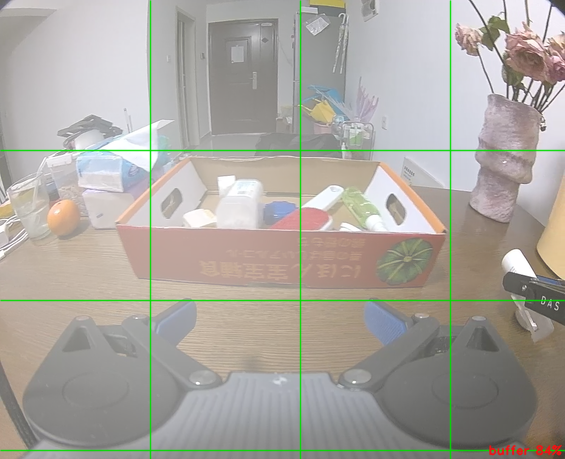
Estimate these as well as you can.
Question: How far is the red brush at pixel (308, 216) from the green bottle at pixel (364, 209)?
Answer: That's roughly 0.090 m.

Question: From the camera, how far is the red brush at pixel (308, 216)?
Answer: I'd say 0.329 m.

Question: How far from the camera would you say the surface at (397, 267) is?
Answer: About 0.245 m.

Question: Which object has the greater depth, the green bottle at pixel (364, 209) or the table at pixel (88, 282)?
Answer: The green bottle, by depth.

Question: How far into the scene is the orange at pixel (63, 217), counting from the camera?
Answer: It's 0.323 m away.

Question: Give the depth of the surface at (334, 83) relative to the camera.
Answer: Somewhere near 2.544 m.

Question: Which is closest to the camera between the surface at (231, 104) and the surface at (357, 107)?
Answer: It's the surface at (357, 107).

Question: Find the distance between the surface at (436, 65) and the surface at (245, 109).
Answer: I'd say 3.906 m.

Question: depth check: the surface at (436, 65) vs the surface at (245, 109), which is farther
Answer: The surface at (245, 109) is the farther one.

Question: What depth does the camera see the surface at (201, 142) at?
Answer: About 3.977 m.

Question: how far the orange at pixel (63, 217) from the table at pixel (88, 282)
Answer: About 0.162 m, straight-line.

